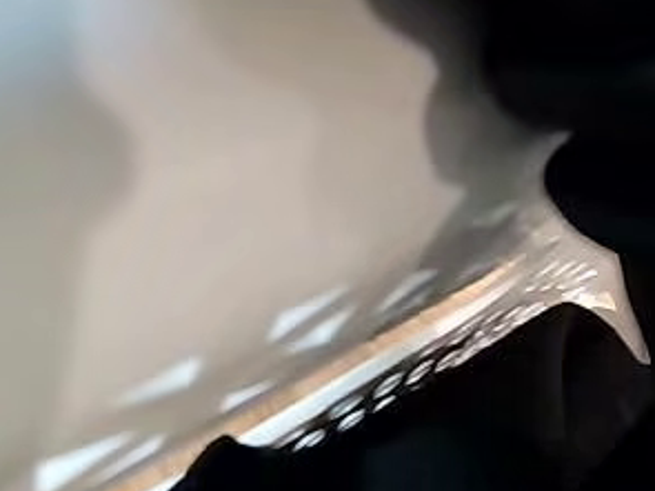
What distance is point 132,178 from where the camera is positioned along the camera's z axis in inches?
2.37

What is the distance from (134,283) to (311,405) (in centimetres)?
6.5

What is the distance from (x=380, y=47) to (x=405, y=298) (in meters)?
0.053

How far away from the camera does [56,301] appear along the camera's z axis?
64mm

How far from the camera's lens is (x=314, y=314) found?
0.348ft

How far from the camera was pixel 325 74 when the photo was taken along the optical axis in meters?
0.067

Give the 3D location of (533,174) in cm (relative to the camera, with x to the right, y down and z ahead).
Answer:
(2.8, -0.9, 9.3)

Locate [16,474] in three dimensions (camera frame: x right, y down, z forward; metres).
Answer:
(-0.042, 0.031, 0.092)

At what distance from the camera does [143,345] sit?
0.250 feet

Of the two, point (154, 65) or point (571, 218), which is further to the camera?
point (571, 218)

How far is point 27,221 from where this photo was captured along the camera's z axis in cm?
5.7

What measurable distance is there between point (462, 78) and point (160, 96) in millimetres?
33

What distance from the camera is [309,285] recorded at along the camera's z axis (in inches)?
3.87

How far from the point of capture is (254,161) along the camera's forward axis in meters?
0.067

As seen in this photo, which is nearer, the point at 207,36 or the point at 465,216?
the point at 207,36

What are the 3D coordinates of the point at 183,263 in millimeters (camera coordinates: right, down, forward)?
(-15, 2, 71)

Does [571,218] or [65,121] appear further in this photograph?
[571,218]

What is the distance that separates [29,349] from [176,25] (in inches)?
1.31

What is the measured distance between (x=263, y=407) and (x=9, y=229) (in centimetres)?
7.0

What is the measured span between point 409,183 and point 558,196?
0.063ft

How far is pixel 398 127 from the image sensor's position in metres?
0.078
